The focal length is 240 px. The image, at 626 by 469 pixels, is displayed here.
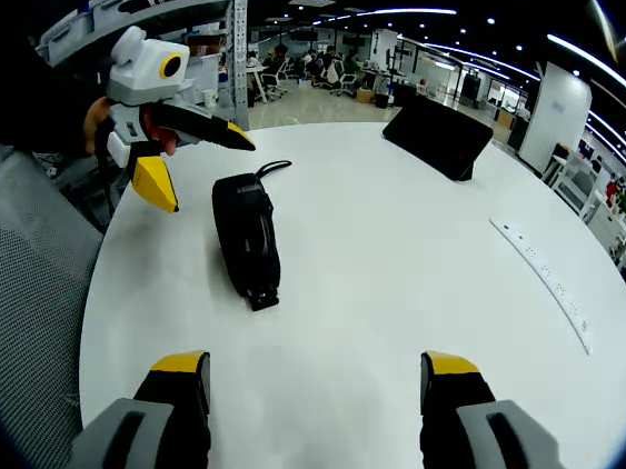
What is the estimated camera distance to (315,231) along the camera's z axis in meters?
0.267

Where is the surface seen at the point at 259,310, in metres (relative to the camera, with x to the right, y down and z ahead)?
(-0.046, 0.065, 0.192)

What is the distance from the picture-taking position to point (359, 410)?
0.437ft

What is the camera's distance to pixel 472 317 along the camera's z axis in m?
0.190

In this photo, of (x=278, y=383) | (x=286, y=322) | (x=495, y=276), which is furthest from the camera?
(x=495, y=276)

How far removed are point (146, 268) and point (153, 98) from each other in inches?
7.30

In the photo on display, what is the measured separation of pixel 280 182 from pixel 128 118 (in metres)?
0.231

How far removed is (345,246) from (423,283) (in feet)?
0.304

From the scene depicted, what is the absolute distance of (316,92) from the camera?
432.0 centimetres

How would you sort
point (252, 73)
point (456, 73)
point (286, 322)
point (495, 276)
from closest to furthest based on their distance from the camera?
point (286, 322), point (495, 276), point (252, 73), point (456, 73)

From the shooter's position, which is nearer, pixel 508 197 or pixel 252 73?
pixel 508 197

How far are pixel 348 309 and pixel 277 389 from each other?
0.299ft

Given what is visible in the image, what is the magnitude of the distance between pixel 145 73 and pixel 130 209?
237 mm

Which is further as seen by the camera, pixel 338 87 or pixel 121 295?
pixel 338 87

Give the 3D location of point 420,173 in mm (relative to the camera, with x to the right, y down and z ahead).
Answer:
(200, -114, 398)

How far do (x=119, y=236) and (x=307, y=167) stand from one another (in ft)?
1.025

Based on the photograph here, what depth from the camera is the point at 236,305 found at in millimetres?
194

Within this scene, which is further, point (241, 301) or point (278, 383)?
point (241, 301)

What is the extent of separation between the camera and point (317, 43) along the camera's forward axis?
14.489 feet

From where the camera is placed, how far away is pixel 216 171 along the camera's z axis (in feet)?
1.209

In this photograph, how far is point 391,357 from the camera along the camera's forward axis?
6.48 inches

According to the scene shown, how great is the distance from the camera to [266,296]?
0.634 feet

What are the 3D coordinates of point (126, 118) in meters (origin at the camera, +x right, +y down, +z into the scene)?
(-0.165, -0.107, 0.142)
